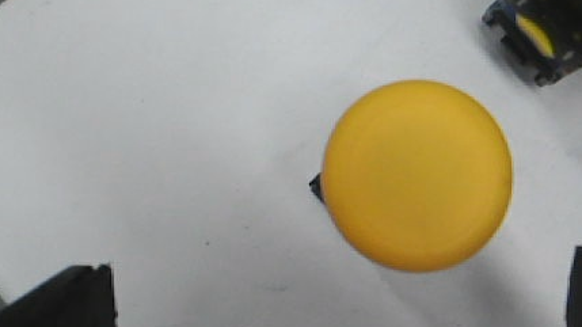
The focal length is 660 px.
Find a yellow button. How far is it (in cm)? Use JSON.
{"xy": [415, 172], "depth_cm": 13.1}
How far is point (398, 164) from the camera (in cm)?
13.1
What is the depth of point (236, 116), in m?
0.206
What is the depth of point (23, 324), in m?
0.078
